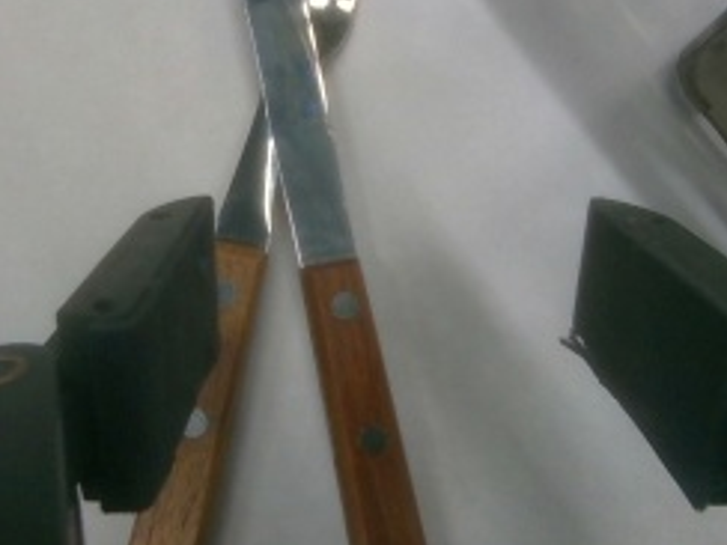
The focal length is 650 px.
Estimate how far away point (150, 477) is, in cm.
7.2
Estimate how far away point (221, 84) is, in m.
0.160
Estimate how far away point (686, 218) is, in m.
0.148
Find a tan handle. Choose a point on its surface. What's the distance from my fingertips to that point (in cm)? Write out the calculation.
Where the fingertips would meet: at (389, 234), depth ≈ 11.2 cm
Tan handle: at (373, 469), depth ≈ 13.0 cm
Ahead = object depth - fingertip depth = 13.0 - 11.2 = 1.8 cm
Right of the fingertips ≈ -0.2 cm
Down from the fingertips ≈ 4.8 cm
Total distance = √(ahead² + right² + down²) = √(1.8² + (-0.2)² + 4.8²) = 5.1 cm
